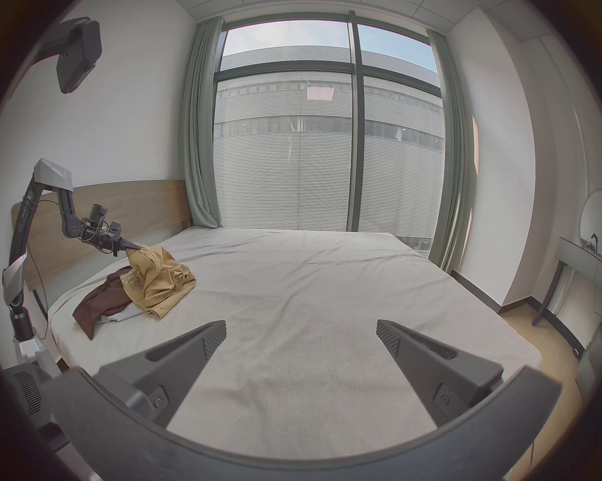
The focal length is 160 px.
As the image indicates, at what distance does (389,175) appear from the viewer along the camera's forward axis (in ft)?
4.38

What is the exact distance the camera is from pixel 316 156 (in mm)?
1425

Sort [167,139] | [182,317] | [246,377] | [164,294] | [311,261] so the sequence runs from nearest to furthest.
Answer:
[246,377], [182,317], [164,294], [311,261], [167,139]

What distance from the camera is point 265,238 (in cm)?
119.8

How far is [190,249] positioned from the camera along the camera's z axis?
90.6 centimetres

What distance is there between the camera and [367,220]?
1.46 meters

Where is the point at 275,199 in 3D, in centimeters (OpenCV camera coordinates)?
(-24.1, -40.2, 155.2)

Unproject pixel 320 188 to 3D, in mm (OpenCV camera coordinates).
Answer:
(191, -503, 1513)

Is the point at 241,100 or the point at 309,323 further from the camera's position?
the point at 241,100

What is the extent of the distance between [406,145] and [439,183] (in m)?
0.53

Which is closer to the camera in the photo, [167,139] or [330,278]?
[330,278]

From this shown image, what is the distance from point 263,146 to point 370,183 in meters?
1.07

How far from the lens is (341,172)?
4.797 ft

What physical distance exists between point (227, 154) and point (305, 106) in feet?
2.95

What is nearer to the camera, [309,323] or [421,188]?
[309,323]

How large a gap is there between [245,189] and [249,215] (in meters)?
0.26

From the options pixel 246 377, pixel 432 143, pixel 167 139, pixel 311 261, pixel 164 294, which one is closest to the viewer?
pixel 246 377

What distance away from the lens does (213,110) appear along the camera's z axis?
1.23 m

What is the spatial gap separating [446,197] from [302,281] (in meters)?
1.63

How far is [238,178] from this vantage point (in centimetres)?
149.6

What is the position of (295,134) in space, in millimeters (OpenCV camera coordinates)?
(-46, -1005, 1370)

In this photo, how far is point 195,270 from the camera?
68.5 centimetres

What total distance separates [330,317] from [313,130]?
1556mm
